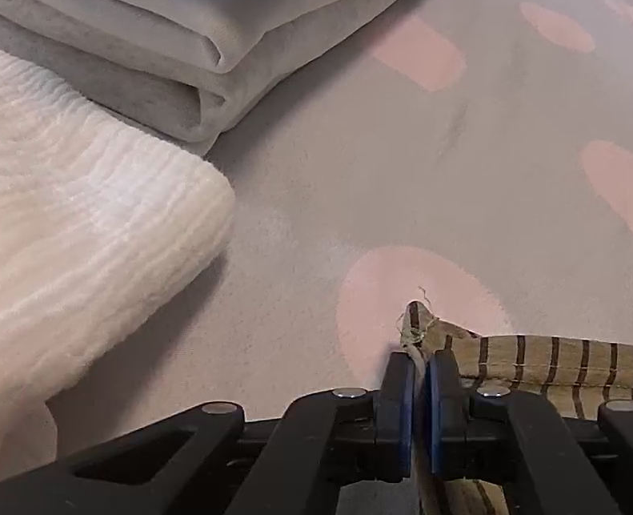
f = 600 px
Input: camera distance: point (x=41, y=65) less than point (x=294, y=474)?
Output: nope
Input: Are the camera and point (x=342, y=265) separated by more than 40cm?
Output: nope
Input: How much further away from here is point (x=218, y=86) than point (x=26, y=118)?
Output: About 2.6cm further away.
Input: Estimate depth: point (x=621, y=334).
Output: That's 21.5cm.
Input: At what distance from the camera does point (x=559, y=440) appear?
Output: The depth is 8.2cm.
Input: Find the distance between point (x=26, y=118) and point (x=294, y=474).
Output: That's roughly 14.6cm.
